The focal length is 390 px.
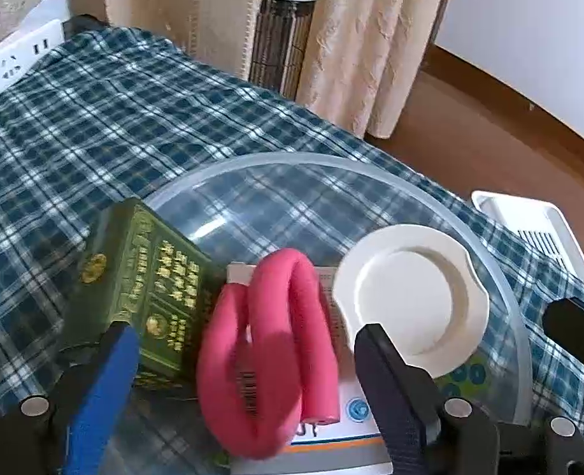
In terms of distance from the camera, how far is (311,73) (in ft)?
2.73

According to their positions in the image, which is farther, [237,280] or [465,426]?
[237,280]

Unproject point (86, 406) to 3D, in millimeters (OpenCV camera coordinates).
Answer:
(-43, 37, 70)

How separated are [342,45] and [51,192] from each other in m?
0.94

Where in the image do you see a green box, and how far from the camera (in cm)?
(151, 293), 14.0 cm

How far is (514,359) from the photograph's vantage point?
179 millimetres

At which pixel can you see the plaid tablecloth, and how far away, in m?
(1, 201), 0.213 m

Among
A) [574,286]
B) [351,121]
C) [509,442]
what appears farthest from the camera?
[351,121]

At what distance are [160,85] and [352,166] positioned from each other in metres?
0.20

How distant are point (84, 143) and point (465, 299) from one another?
0.892ft

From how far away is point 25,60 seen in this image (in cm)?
30.0

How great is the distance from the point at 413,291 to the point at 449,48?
8.245 ft

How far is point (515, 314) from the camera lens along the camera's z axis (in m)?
0.19

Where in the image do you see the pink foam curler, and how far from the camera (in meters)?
(267,354), 0.134 meters

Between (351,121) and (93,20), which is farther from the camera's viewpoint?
(351,121)

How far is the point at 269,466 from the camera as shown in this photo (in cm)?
12.4

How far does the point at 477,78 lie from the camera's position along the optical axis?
84.64 inches

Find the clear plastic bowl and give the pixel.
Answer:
(515, 341)

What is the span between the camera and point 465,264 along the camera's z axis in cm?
15.6

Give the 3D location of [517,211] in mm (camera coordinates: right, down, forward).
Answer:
(336, -34, 514)

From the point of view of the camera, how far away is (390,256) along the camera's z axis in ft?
0.54

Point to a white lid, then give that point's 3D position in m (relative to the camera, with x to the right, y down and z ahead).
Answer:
(415, 299), at (0.051, 0.025, 0.155)
